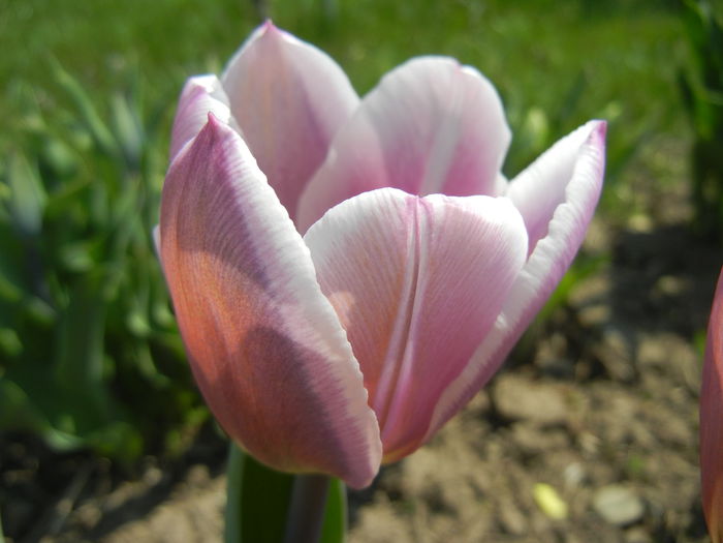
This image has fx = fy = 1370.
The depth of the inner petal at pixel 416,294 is 18.3 cm.
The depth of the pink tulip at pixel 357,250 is 18.1 cm.
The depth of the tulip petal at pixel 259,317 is 17.7 cm.
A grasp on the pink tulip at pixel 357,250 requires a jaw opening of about 5.8 cm.
